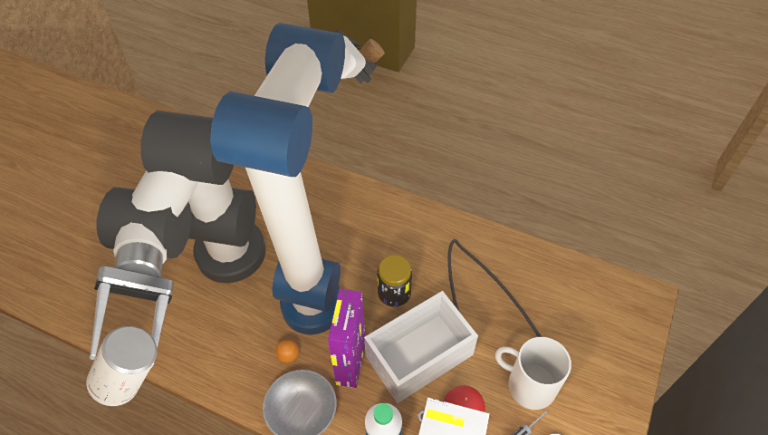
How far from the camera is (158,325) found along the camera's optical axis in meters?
0.997

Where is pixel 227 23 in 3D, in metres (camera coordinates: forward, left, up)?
(2.941, 0.702, 0.873)

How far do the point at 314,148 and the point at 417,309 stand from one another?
4.732 ft

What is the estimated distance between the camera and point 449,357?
1.140m

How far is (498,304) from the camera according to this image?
4.169 feet

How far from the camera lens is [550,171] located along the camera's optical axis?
2.435m

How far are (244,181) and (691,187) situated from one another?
1.713 m

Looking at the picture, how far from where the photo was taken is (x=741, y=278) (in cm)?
216.8

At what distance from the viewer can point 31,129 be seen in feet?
5.069

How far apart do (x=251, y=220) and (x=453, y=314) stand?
1.377 feet

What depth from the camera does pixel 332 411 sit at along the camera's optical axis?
112.5 centimetres

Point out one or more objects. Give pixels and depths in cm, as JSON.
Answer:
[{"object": "bin", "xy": [419, 346], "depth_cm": 121.8}]

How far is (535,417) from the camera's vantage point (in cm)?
114.3

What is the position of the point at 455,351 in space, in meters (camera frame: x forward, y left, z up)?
(1.132, -0.123, -0.231)

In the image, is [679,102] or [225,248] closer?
[225,248]

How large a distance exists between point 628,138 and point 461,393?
1.750 meters

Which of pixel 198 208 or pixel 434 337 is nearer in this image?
pixel 198 208

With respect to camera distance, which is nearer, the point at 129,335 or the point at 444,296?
the point at 129,335
